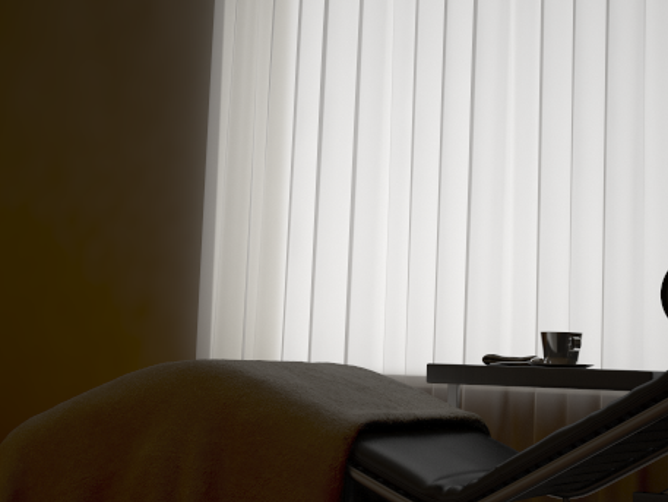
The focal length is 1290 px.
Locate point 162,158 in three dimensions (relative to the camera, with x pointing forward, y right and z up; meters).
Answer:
(4.87, -0.65, 0.35)

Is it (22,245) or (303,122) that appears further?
(22,245)

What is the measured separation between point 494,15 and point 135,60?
154 centimetres

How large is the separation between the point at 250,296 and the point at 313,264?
0.29 meters

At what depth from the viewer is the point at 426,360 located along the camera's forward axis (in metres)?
4.17

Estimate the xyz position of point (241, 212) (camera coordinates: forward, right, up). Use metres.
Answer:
(4.58, -0.33, 0.14)

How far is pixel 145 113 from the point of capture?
16.2 ft

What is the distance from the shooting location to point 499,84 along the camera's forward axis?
4101 millimetres

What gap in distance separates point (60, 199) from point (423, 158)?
5.39 feet

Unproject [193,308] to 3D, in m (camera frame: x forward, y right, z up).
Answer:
(4.74, -0.52, -0.21)

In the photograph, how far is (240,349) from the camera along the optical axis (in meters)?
4.56

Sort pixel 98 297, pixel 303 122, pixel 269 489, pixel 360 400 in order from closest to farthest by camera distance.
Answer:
pixel 269 489 → pixel 360 400 → pixel 303 122 → pixel 98 297

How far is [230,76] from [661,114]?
1582 mm

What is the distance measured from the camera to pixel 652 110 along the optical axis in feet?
12.7

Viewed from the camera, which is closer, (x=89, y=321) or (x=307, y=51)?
(x=307, y=51)

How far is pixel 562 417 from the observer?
3928 millimetres

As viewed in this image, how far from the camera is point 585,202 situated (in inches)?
155

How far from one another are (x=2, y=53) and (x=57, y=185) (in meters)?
0.66

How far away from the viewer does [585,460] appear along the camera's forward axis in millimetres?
2160

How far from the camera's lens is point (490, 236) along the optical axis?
4068mm

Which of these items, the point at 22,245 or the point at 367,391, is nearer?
the point at 367,391

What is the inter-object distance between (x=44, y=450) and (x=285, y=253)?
6.75 ft

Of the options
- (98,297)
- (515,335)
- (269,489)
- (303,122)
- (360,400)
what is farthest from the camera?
(98,297)
